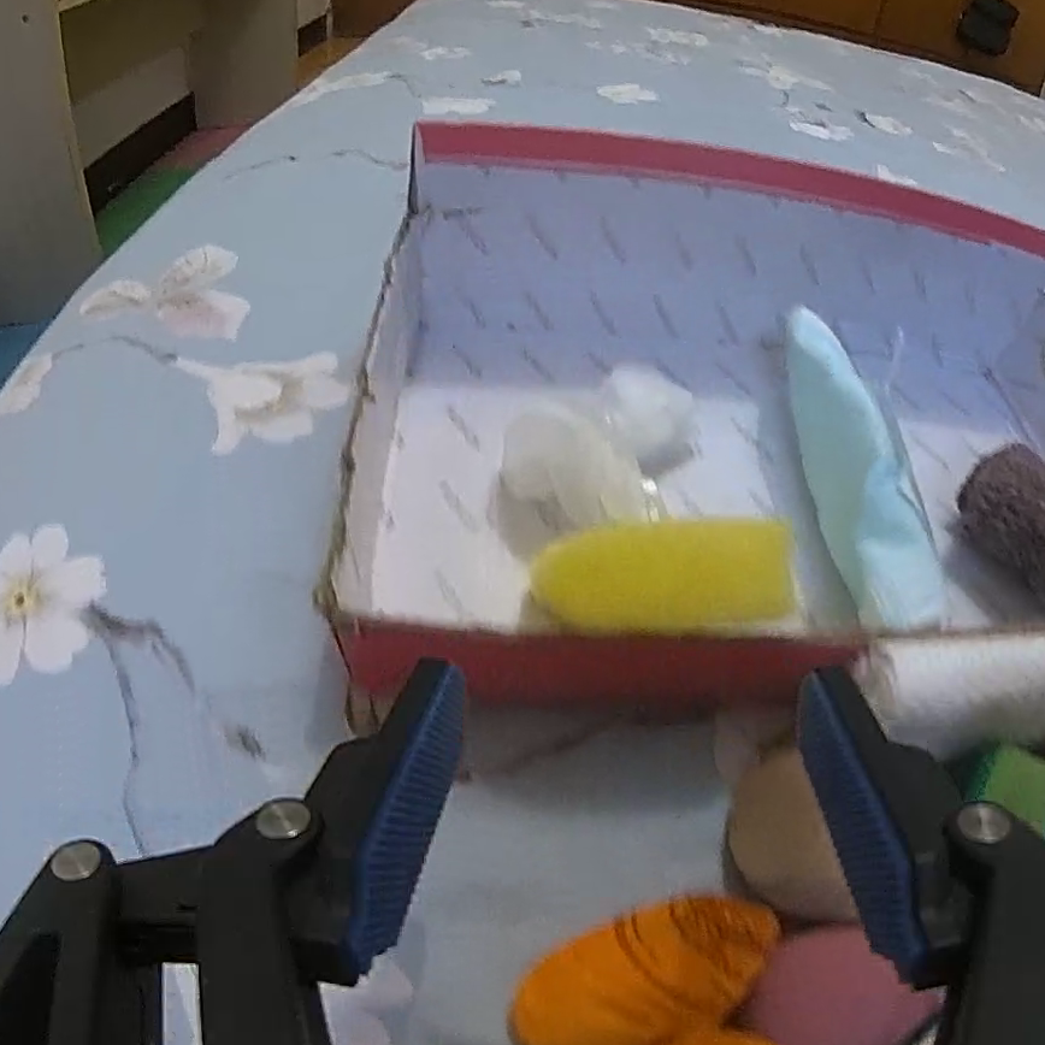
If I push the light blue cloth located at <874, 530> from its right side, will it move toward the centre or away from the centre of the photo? toward the centre
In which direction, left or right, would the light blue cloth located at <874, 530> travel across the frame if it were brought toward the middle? left
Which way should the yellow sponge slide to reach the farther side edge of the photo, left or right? left
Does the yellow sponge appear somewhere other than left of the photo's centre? yes
